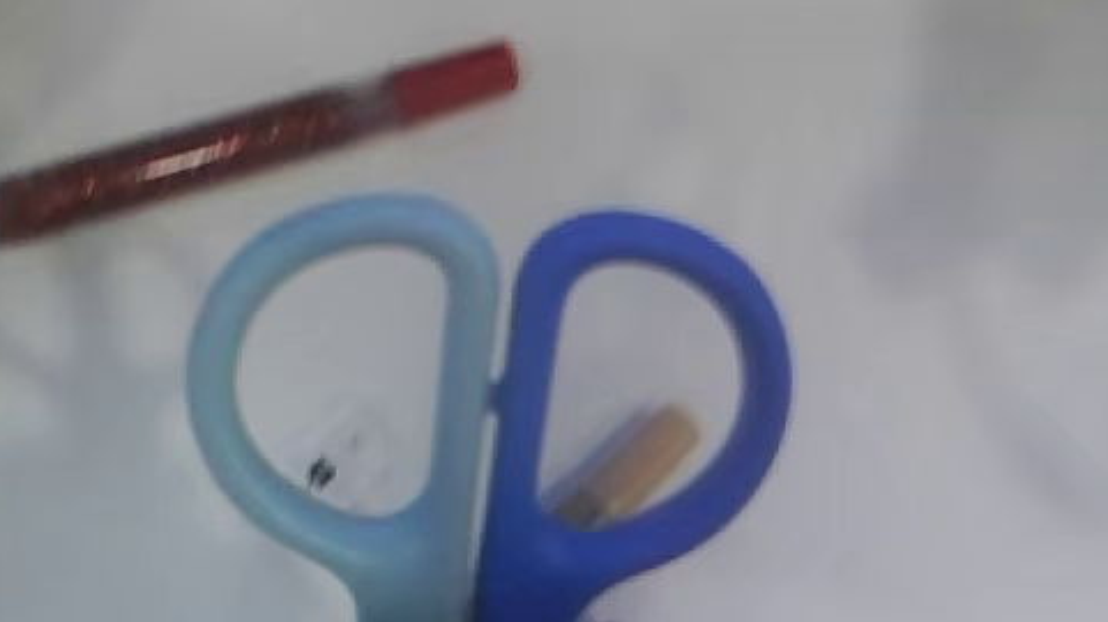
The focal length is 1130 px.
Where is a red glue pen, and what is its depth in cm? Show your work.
Location: (44, 201)
Endpoints: (244, 112), (261, 169)
Size in pixels = √((261 - 244)² + (169 - 112)²) = 59 px
Real size ≈ 1.4 cm
Distance = focal length · real size / size in pixels = 1130 · 1.4 / 59 = 26.8 cm
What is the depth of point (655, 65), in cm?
30.2
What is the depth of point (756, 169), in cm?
30.2
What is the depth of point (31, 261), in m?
0.26
